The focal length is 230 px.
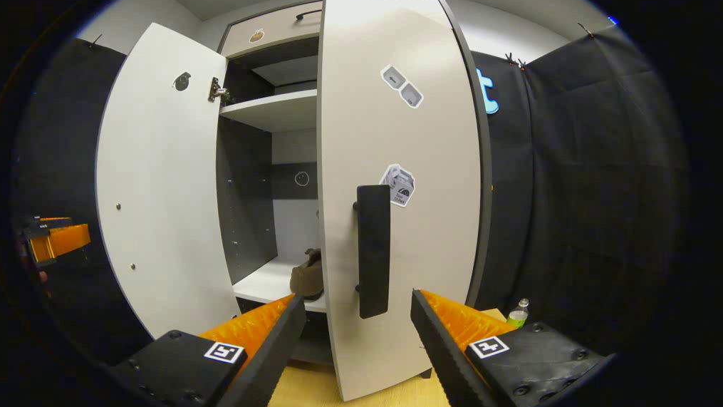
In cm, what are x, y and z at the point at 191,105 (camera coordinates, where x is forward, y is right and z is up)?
(28.0, -29.5, 19.1)

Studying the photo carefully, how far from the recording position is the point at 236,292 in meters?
0.42

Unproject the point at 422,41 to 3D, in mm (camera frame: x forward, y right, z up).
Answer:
(278, 105, 300)

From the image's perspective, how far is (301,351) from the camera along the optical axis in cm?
45.1

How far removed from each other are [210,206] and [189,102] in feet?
0.74

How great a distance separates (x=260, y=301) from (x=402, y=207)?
0.38 meters

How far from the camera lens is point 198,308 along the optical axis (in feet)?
0.98

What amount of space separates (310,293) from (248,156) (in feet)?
1.32

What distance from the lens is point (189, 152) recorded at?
0.994 feet

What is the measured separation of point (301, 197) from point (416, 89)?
1.670ft

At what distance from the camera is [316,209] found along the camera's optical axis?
68.5cm

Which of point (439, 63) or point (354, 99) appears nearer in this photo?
point (354, 99)

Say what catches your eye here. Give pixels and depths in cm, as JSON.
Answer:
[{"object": "small green bottle", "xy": [518, 313], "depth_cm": 50.4}]

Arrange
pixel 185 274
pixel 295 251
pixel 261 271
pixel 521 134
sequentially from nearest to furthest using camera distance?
pixel 185 274, pixel 261 271, pixel 295 251, pixel 521 134

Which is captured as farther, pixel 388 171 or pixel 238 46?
pixel 238 46

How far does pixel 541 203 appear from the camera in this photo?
35.34 inches

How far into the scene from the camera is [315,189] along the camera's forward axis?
67.9 centimetres

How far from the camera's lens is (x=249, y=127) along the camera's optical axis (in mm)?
516
